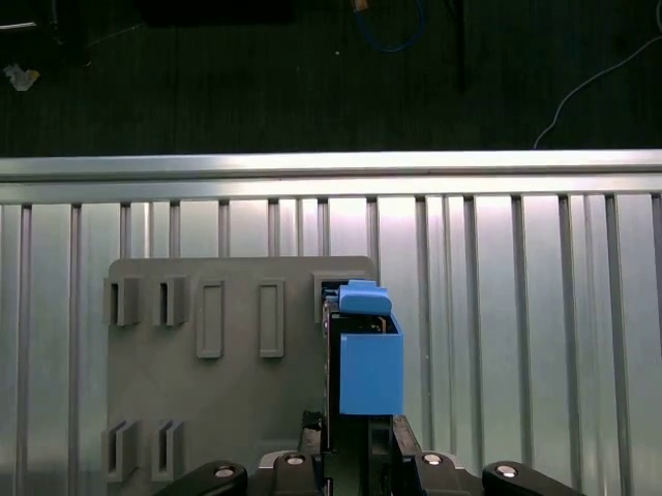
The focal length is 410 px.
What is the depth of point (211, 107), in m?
1.142
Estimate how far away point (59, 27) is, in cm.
109.3
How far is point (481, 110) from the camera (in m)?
1.168
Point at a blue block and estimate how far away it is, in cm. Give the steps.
Location: (370, 357)
Endpoints: (371, 334), (371, 414)
Size in pixels = 414 - 334 = 80 px
Actual size ~ 2.4 cm
Depth = focal length * actual size / size in pixels = 410 * 2.4 / 80 = 12.3 cm
